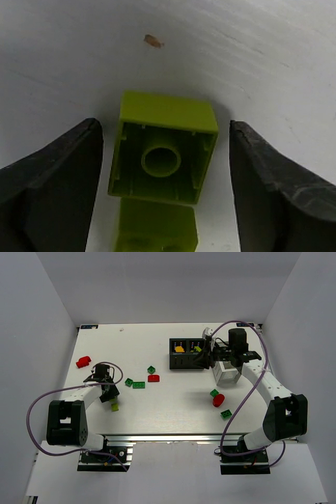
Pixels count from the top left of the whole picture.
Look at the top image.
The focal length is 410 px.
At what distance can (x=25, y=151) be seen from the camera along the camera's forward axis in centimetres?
15.9

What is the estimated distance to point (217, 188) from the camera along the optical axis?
172 millimetres

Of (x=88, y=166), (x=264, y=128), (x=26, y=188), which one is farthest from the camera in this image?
(x=264, y=128)

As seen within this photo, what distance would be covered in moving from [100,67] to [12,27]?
3.2cm

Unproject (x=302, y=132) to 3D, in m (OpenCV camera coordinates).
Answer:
(0.053, 0.002, 0.159)

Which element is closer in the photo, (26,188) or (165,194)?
(26,188)

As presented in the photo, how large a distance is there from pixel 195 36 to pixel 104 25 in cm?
3.1

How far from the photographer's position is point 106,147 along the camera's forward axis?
159mm

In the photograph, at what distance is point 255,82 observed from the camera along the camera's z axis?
0.480 ft

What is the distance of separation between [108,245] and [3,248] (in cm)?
12.2

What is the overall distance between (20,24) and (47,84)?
23 mm

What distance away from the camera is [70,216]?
109 millimetres

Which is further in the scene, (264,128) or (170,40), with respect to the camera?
(264,128)

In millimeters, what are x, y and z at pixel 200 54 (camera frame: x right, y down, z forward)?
(11, -25, 140)

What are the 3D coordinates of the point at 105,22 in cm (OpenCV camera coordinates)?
(-2.1, -3.4, 13.2)

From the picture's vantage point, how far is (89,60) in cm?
14.0

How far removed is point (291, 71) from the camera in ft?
0.475

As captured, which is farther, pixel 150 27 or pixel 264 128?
pixel 264 128

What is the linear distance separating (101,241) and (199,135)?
0.078m

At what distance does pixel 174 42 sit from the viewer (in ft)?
0.450

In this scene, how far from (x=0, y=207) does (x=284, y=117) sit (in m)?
0.112

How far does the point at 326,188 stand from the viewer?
86 mm

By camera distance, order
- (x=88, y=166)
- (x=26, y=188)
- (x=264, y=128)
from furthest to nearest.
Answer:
(x=264, y=128) → (x=88, y=166) → (x=26, y=188)
